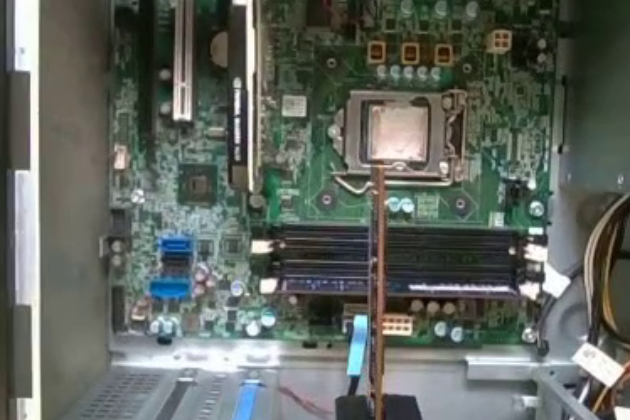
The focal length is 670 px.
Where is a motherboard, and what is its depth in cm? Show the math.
Pixel: (298, 53)
Endpoints: (111, 103), (552, 118)
Apparent span = √((552 − 111)² + (118 − 103)²) = 441 px
True span ≈ 24.5 cm
Distance from the camera = focal length × true span ÷ apparent span = 670 × 24.5 ÷ 441 = 37.2 cm
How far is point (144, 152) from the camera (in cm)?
36.8
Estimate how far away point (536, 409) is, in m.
0.389
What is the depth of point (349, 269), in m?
0.370
